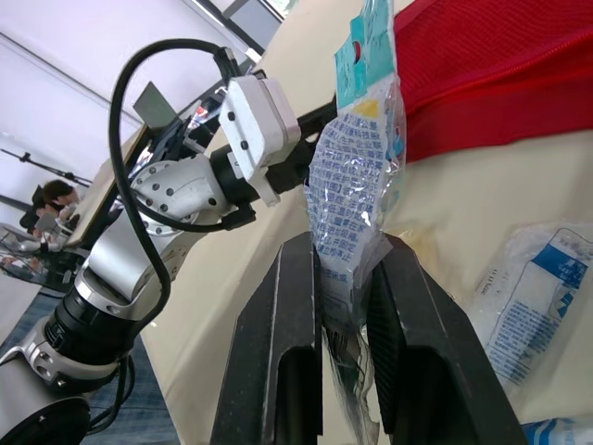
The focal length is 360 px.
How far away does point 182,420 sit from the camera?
0.306 metres

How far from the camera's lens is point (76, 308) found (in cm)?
25.2

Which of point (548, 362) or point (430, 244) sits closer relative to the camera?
point (548, 362)

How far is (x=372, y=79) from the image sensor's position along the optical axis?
0.083m

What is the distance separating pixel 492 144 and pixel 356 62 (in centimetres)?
15.3

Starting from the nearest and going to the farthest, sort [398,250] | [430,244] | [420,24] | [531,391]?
[398,250], [531,391], [430,244], [420,24]

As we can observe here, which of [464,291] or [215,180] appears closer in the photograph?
[464,291]

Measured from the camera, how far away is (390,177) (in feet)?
0.236

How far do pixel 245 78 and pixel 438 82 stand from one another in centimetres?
13.6

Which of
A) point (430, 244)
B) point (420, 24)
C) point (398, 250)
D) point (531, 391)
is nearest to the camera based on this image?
point (398, 250)

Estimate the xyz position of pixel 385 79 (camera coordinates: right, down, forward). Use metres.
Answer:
(0.019, -0.031, 0.079)

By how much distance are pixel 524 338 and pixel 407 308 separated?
117 mm

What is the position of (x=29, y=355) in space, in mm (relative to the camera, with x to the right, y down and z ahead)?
(-195, 97, 258)

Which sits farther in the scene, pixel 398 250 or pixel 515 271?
pixel 515 271

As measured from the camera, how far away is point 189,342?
366 millimetres

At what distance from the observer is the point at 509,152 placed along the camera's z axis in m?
0.200

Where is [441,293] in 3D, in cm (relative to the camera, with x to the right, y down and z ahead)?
(2.6, 1.3, 6.6)

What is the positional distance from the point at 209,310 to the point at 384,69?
13.01 inches

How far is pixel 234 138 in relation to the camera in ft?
0.737

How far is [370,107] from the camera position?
0.079 m

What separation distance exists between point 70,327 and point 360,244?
0.261 metres

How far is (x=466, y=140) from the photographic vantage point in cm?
22.1

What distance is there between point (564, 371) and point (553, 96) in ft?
0.449
